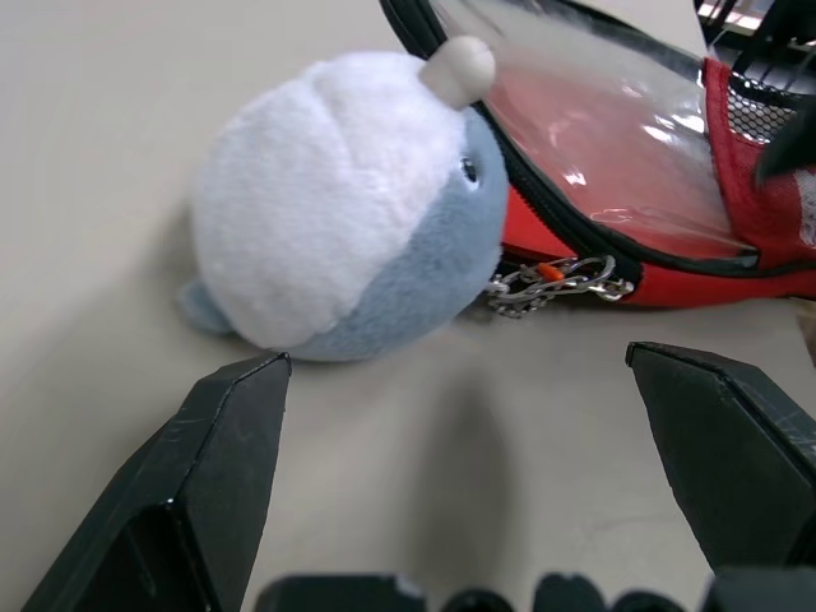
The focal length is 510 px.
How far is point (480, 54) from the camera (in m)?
0.105
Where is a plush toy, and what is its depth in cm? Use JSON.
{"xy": [349, 196], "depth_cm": 9.8}
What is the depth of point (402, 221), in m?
0.100
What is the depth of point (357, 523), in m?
0.111
